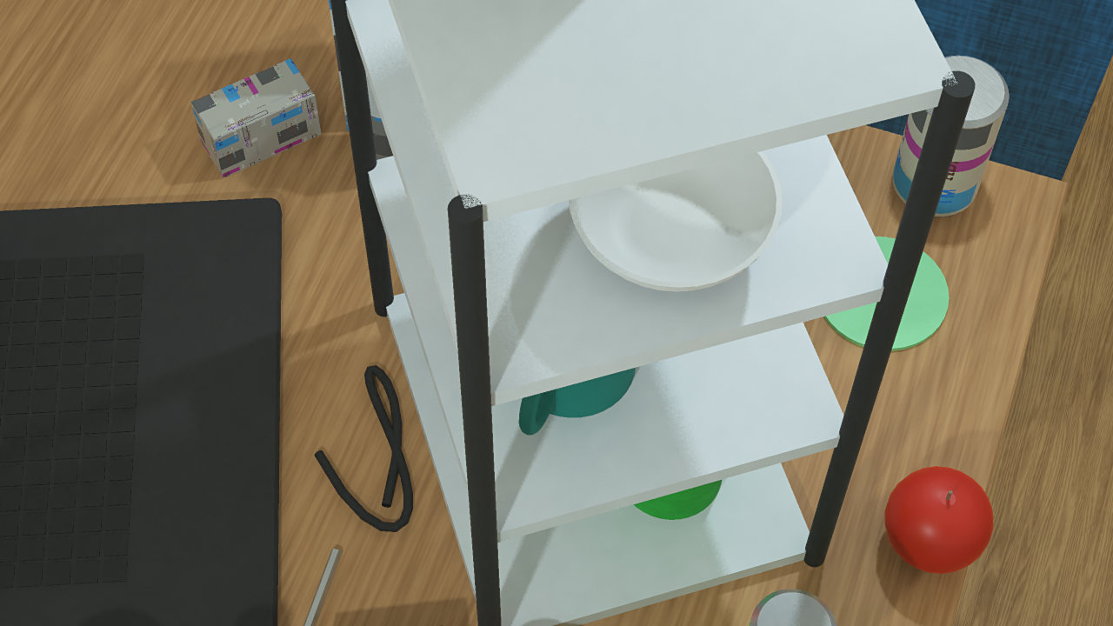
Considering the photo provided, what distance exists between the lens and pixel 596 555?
1304 mm

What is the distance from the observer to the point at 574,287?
101.0 cm

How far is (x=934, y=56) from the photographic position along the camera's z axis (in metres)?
0.873

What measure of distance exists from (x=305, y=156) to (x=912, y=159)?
1.528 feet

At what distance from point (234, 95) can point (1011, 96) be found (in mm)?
683

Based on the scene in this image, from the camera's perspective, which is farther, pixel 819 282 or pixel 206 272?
pixel 206 272

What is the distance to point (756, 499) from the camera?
4.353ft

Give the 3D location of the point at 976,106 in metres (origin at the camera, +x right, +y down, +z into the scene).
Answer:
(0.301, -0.148, 1.368)

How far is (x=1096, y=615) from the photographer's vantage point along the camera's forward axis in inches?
83.90

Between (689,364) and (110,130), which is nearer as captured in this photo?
(689,364)

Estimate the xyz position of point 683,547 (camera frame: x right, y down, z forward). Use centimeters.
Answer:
(8.7, 16.0, 130.8)

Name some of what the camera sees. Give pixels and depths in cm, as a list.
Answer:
- box [256, 117]: 144.5 cm

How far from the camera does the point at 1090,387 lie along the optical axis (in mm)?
2280

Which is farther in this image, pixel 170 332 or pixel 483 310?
pixel 170 332

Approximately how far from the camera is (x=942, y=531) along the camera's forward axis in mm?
1263

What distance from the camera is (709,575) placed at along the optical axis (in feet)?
4.256

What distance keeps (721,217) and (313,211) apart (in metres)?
0.515

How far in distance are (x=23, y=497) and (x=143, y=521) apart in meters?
0.087
